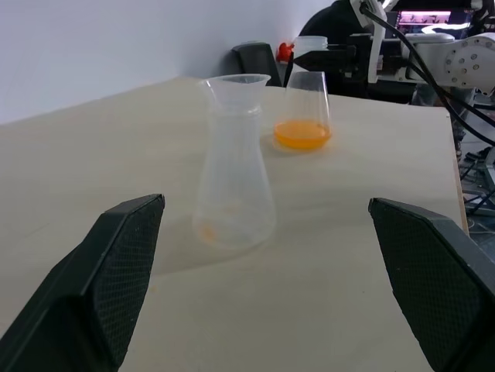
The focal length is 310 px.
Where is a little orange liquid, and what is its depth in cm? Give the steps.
Location: (302, 135)
Opposite edges: (274, 134), (330, 134)
Apparent size = 330 - 274 = 56 px
Actual size ≈ 8.3 cm
Distance = focal length · actual size / apparent size = 310 · 8.3 / 56 = 45.9 cm
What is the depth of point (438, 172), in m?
0.419
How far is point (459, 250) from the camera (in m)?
0.064
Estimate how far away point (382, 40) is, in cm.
33.2
